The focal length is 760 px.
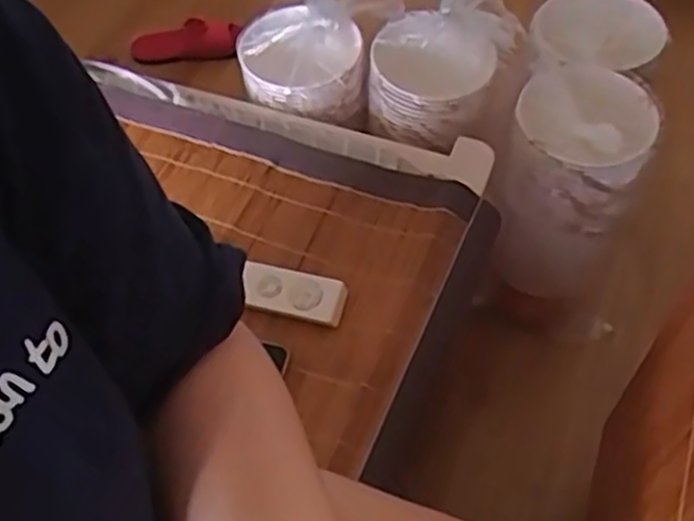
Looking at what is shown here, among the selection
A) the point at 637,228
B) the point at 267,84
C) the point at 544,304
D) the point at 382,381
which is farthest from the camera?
the point at 637,228

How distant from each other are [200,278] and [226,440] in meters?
0.084

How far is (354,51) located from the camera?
3.317ft

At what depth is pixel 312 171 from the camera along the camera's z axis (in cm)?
90.0

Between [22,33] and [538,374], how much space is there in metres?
0.956

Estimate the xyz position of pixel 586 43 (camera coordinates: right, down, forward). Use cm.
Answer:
(31.6, -28.7, 100.9)

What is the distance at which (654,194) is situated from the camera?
176.3 centimetres

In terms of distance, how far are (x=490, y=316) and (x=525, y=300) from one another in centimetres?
5.9

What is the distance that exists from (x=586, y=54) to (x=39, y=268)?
87.5 centimetres

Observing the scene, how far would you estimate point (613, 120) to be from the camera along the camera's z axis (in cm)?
91.6

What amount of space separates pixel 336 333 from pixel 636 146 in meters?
0.428

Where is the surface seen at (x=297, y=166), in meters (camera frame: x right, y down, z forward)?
(-0.060, -0.112, 0.910)

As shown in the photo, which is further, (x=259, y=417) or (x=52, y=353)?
(x=259, y=417)

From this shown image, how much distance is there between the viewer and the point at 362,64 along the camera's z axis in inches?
40.25

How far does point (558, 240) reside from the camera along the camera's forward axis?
1.006m

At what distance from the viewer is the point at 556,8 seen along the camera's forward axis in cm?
103.5

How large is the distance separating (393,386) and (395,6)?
603 mm

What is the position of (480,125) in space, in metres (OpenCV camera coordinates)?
(0.174, -0.177, 1.001)

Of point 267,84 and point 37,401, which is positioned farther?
point 267,84

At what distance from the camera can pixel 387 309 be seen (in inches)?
30.31

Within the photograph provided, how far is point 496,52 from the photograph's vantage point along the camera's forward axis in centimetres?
99.2

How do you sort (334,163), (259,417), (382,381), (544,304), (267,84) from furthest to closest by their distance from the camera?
1. (544,304)
2. (267,84)
3. (334,163)
4. (382,381)
5. (259,417)

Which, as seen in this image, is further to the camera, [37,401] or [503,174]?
[503,174]
